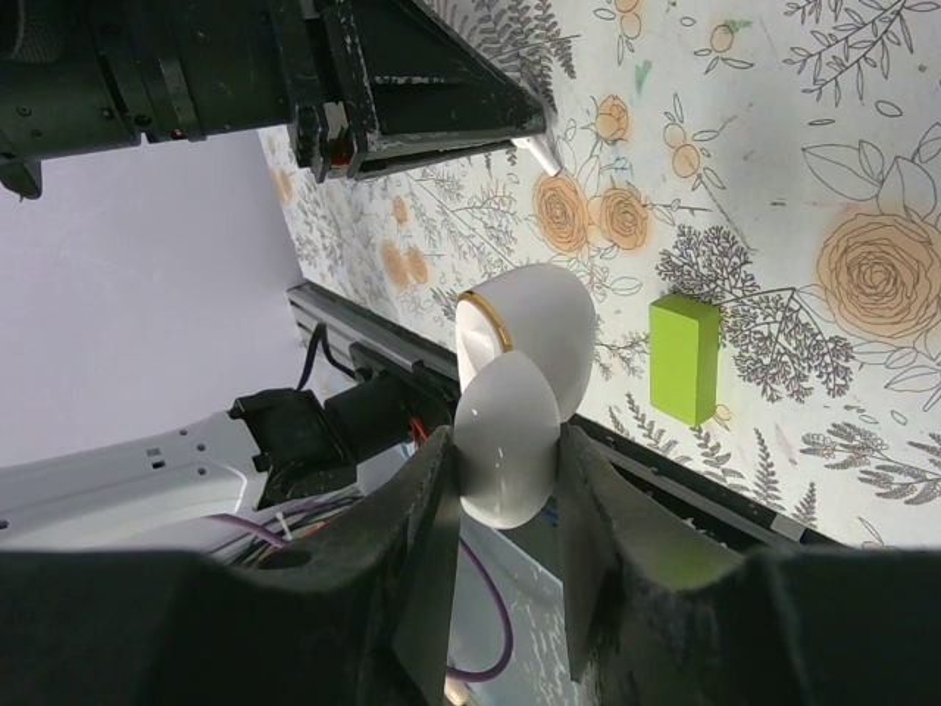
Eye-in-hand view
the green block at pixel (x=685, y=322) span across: 1.1 inches
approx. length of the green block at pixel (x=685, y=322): 2.1 inches
